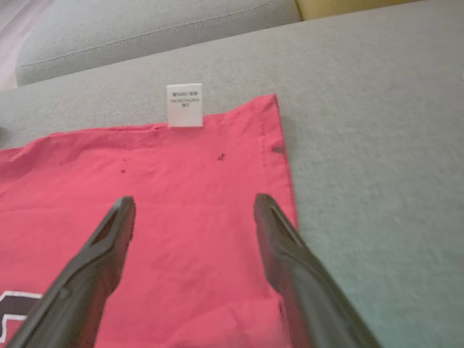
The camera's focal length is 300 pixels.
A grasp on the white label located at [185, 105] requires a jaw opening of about 27mm.
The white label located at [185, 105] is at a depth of 223mm.
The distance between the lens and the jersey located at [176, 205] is 189mm.
